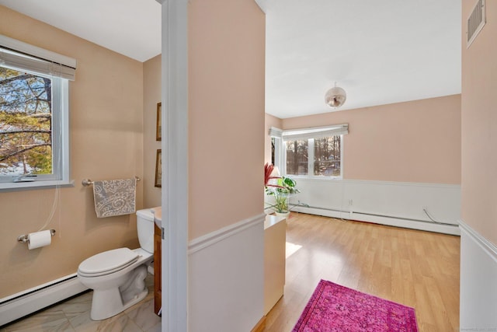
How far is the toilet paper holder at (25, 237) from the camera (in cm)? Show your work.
Edges: (17, 240), (56, 231)
Real size ~ 30.4 cm
Apparent size = sqrt((56 - 17)**2 + (240 - 231)**2) = 40 px
Focal length ~ 200 px
Depth = focal length * real size / apparent size = 200 * 30.4 / 40 = 152.0 cm
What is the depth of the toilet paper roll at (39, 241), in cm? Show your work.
Edges: (27, 242), (51, 236)
Real size ~ 18.9 cm
Apparent size = sqrt((51 - 27)**2 + (242 - 236)**2) = 25 px
Depth = focal length * real size / apparent size = 200 * 18.9 / 25 = 151.2 cm
